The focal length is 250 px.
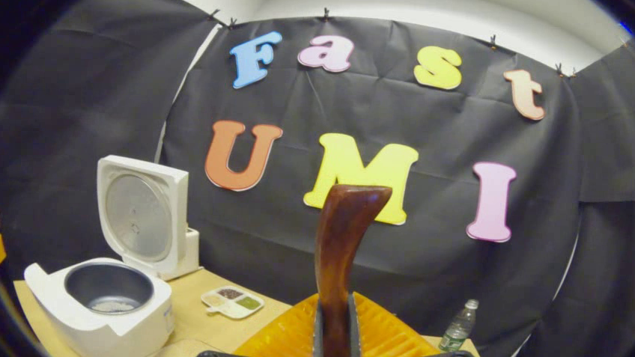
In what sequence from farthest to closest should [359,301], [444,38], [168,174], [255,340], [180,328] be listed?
[444,38] → [180,328] → [168,174] → [359,301] → [255,340]

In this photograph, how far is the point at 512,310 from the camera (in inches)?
21.42

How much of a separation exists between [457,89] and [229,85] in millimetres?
929

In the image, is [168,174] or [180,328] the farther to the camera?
[180,328]

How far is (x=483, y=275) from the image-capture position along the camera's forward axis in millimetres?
611

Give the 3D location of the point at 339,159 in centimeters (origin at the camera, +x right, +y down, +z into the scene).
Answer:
(7.3, -7.2, 80.1)

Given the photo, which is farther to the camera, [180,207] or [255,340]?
[180,207]

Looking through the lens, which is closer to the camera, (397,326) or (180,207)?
(397,326)

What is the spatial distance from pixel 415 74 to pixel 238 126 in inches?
27.91

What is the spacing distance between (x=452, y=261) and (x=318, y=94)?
813mm

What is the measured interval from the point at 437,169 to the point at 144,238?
0.818 m

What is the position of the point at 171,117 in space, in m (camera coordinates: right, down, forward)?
(-0.679, -0.340, 0.935)

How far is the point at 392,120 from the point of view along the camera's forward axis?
2.552 feet

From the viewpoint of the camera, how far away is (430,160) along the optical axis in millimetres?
732

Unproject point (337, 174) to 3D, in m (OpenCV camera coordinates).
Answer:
(0.065, -0.014, 0.794)

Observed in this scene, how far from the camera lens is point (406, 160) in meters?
0.751

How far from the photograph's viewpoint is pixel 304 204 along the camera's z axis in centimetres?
80.5

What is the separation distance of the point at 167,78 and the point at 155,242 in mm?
925

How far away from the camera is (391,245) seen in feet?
2.327

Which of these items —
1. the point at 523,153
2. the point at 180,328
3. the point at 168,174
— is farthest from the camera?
the point at 523,153

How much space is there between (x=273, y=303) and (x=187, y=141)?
0.802 meters

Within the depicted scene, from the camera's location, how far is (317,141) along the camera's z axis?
832mm

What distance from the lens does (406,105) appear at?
2.517ft
